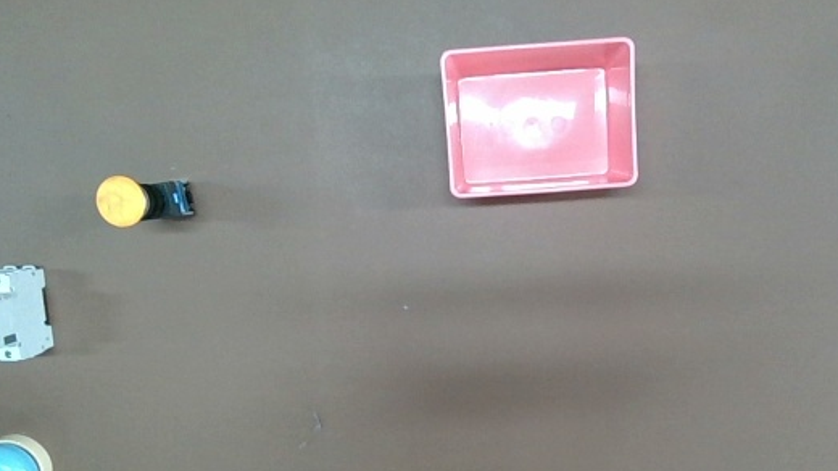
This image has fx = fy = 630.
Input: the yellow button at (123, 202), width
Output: 0.038 metres
